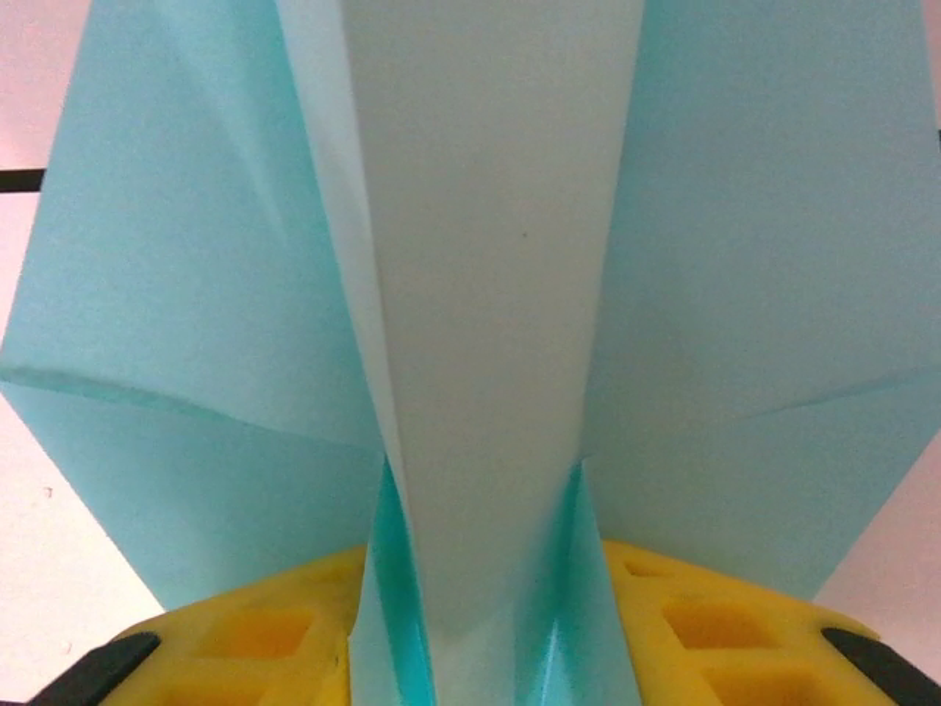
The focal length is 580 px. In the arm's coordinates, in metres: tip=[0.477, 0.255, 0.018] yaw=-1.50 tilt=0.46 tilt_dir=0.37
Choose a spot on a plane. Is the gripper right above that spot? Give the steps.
Plane: at (485, 294)
Going straight down, the gripper lands at: (482, 573)
Offset right in the image ≈ 0.003 m
Offset up in the image ≈ 0.043 m
Image right, in the arm's axes = (cos(yaw), sin(yaw)) = (cos(-1.50), sin(-1.50)) = (0.071, -0.997)
Image up, in the arm's axes = (-sin(yaw), cos(yaw)) = (0.997, 0.071)
Move = offset right · image right + offset up · image up = 0.003 · (0.071, -0.997) + 0.043 · (0.997, 0.071) = (0.043, 0.000) m
Goal = tip + move = (0.477, 0.255) + (0.043, 0.000) = (0.520, 0.255) m
Length of the move = √(0.043² + 0.000²) = 0.043 m
Lined up (within 0.02 m)? 0.043 ≥ 0.02, so no
